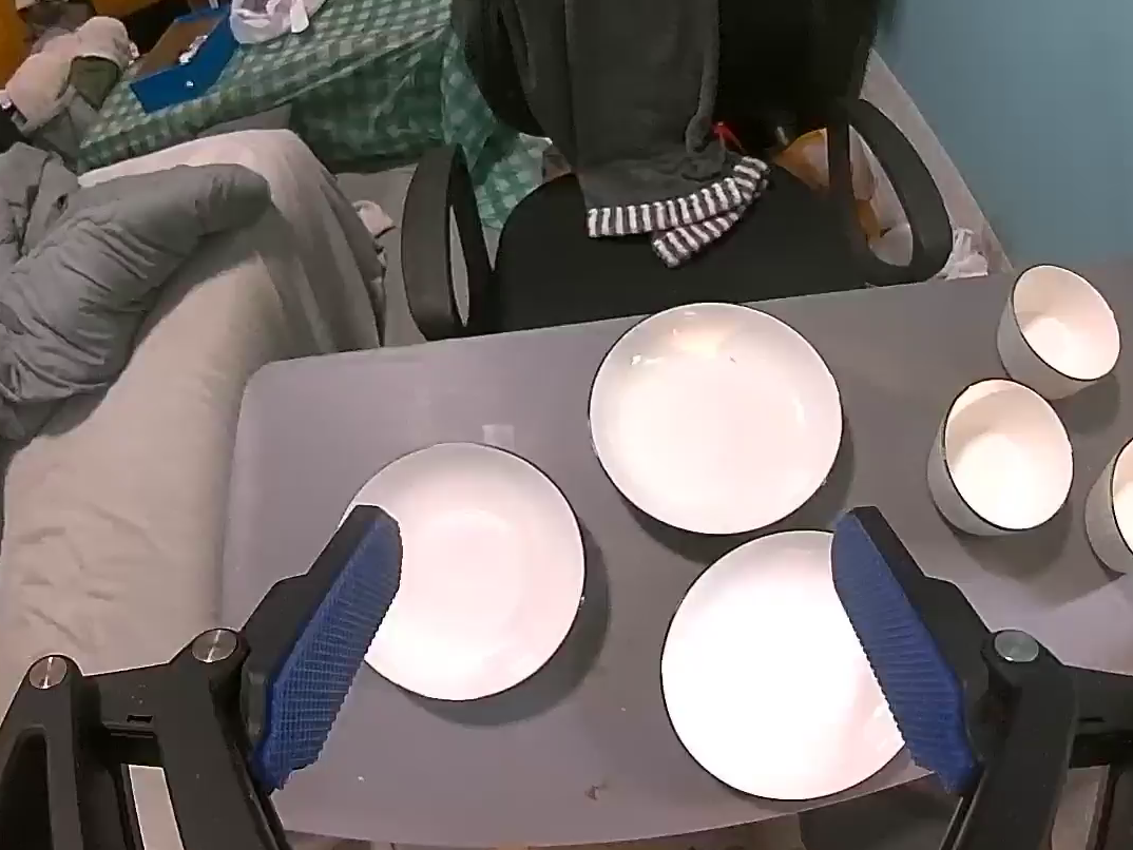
How far back from the lens is the white deep plate at (713, 409)? Tell me briefly.
Answer: Looks like 44.0 centimetres.
Ignore everything else; how wide is the white deep plate at (713, 409)? Tell me briefly.
Answer: Maybe 16.7 centimetres.
I'd like the distance from the camera to the white bowl at (485, 604). Tell me briefly.
Answer: 38.0 centimetres or so.
Estimate the real-world distance between the white deep plate at (713, 409) and the white bowl at (485, 604). Tell me briefly.
Answer: My estimate is 20.1 centimetres.
